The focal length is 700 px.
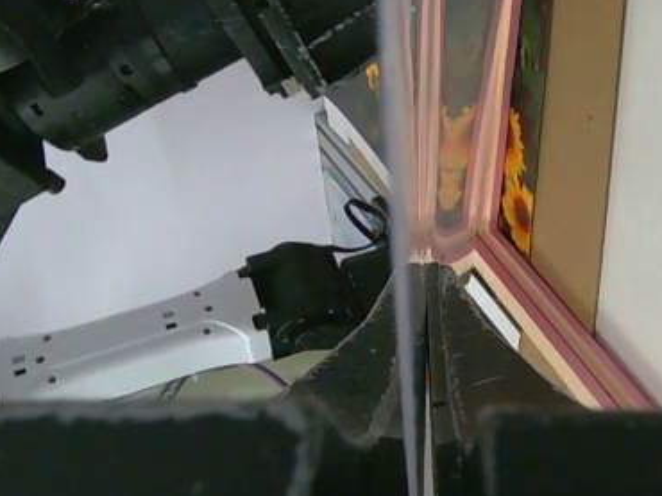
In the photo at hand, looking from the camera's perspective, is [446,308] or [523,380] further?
[446,308]

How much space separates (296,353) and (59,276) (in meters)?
0.43

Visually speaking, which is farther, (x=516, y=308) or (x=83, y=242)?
(x=83, y=242)

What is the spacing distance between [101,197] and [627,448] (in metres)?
0.85

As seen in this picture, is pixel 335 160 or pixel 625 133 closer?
pixel 625 133

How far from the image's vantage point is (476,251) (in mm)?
438

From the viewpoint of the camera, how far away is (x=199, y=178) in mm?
851

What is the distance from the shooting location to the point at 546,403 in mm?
74

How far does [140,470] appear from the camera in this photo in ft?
0.11

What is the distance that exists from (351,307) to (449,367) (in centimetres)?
49.5

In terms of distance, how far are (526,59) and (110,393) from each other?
0.38 m

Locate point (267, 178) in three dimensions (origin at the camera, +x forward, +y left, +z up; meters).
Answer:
(0.871, 0.075, 0.086)

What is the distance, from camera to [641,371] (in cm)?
33.4

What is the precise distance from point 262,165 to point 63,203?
0.22 meters

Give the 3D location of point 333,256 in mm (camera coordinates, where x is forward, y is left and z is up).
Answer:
(610, -4, -7)

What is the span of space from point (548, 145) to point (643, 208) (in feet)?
0.23

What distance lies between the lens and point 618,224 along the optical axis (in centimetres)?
32.4

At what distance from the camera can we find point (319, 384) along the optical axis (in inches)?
3.35

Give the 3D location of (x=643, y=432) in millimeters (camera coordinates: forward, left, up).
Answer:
(32, -15, -9)

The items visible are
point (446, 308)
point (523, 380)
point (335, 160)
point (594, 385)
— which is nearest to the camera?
point (523, 380)

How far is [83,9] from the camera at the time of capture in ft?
1.09

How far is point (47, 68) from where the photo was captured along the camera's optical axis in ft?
1.08

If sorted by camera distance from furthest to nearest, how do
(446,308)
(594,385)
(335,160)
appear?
(335,160) → (594,385) → (446,308)
